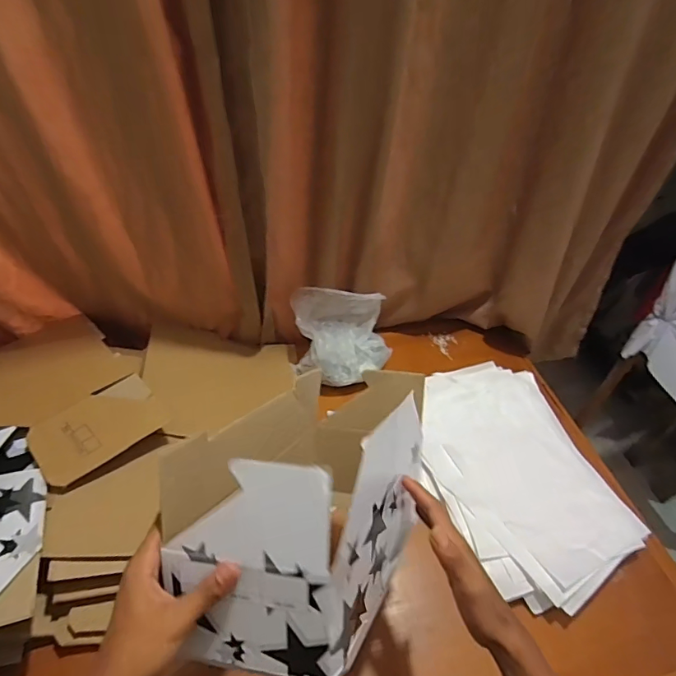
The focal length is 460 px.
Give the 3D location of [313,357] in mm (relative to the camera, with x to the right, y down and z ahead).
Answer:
(-49, 39, 933)

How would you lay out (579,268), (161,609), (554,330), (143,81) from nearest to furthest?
(161,609) < (143,81) < (579,268) < (554,330)

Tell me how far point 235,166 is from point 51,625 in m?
0.696

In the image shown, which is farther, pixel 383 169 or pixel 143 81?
pixel 383 169

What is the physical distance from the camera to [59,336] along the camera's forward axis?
0.969 m

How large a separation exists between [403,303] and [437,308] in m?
0.088

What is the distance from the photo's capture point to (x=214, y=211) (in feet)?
2.487

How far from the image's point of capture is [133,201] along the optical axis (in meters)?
0.728

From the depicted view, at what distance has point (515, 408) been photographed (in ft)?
3.067

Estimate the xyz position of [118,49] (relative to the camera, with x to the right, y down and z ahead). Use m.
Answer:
(-0.272, -0.356, 0.569)

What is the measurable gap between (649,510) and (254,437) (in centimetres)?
182.6

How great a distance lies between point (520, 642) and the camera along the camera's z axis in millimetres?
396

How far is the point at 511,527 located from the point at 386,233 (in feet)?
1.876

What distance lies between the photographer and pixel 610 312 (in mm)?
1690

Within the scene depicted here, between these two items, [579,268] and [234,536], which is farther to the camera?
[579,268]

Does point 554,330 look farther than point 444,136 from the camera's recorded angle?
Yes

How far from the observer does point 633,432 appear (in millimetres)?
1878

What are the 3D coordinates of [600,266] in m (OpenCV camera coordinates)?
(0.598, -0.162, 1.048)

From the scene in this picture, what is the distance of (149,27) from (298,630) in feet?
2.179

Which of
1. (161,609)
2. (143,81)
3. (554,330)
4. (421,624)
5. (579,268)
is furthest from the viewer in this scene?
(554,330)

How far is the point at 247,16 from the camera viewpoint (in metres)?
0.545

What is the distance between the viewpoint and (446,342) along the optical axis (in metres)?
1.111

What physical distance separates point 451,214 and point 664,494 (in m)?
1.489
